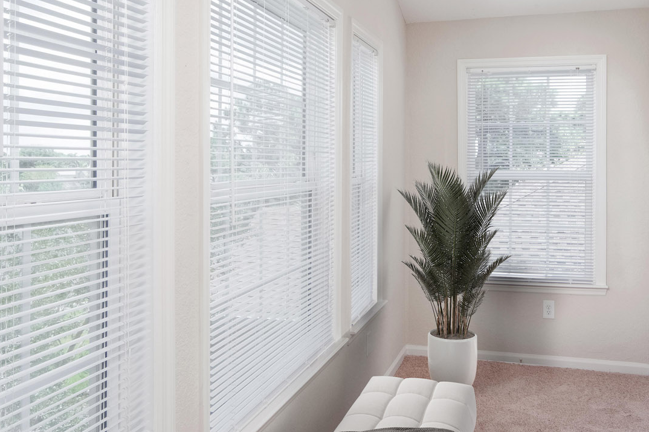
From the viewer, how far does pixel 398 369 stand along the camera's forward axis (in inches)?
162

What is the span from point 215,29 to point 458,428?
1558 millimetres

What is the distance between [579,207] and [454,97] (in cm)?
112

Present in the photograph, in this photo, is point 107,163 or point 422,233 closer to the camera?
point 107,163

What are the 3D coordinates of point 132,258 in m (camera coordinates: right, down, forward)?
(-0.42, 0.09, 1.40)

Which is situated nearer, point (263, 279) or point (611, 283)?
point (263, 279)

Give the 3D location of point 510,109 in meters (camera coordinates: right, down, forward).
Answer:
(1.28, -0.73, 4.14)

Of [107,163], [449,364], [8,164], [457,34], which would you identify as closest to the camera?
[8,164]

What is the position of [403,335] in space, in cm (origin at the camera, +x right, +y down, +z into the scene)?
(57, 84, 433)

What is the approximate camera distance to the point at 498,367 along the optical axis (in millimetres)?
4126

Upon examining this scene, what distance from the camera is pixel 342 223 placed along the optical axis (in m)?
2.84

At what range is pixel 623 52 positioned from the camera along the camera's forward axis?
385 cm

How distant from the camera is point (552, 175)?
160 inches

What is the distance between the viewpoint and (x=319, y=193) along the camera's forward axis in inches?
102

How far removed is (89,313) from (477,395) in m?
2.88

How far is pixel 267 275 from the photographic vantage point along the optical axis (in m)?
2.13

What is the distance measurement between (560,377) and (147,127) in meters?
3.38

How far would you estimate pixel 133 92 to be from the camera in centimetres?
139

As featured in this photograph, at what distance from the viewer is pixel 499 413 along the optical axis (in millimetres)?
3386

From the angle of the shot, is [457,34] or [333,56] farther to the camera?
[457,34]

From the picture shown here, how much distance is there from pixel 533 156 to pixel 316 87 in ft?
7.03

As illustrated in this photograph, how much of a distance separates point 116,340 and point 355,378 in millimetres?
1959

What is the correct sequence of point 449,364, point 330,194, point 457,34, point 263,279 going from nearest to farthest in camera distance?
point 263,279 → point 330,194 → point 449,364 → point 457,34
